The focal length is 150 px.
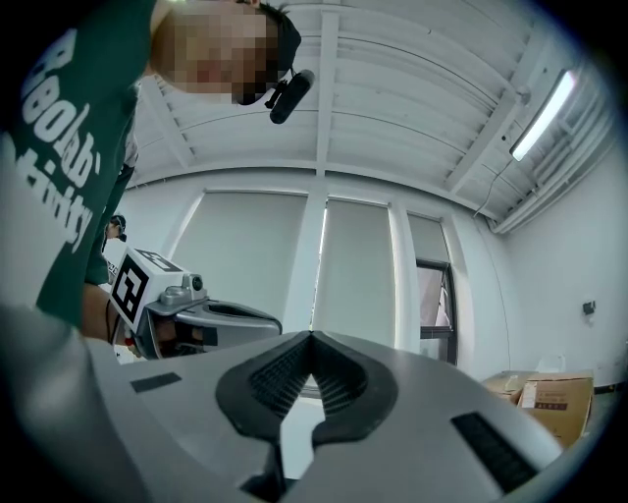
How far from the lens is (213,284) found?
124.1 centimetres

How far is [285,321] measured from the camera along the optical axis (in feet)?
3.260

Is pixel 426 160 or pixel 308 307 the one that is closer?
pixel 308 307

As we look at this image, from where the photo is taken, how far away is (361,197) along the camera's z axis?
160.8 centimetres

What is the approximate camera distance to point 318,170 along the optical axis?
1.464m

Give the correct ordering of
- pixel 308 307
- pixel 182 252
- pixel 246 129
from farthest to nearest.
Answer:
1. pixel 182 252
2. pixel 246 129
3. pixel 308 307

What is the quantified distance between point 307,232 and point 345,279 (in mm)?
535

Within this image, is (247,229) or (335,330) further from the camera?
(247,229)

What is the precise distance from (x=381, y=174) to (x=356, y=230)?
2.231ft

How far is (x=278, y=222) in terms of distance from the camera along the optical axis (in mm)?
1508

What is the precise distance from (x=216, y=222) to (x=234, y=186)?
1.727ft

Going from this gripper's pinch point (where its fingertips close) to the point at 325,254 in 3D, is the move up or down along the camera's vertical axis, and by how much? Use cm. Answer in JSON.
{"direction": "up", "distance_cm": 7.9}

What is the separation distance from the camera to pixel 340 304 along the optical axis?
120.7 centimetres

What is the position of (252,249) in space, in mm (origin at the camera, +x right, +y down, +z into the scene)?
(-601, -85, 1388)

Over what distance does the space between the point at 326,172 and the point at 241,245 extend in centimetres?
125.2

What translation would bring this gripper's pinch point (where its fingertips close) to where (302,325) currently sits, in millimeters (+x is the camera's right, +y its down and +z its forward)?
(-75, 423, 884)

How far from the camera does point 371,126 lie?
42.92 inches

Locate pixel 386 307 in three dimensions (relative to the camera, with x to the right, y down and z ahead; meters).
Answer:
(0.634, 0.435, 1.208)

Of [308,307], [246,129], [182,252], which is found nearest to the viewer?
[308,307]

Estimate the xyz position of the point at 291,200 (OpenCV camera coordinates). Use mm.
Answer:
(-256, -648, 1623)

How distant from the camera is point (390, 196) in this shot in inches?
59.88

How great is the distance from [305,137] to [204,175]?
4.956ft

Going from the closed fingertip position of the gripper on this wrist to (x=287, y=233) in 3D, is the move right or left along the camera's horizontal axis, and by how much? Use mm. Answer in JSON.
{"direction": "left", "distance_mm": 266}

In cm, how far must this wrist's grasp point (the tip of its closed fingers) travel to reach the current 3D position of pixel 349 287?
121.8

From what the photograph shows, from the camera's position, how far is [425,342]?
1.301 m

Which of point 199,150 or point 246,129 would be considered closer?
point 246,129

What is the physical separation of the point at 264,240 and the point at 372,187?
131.3cm
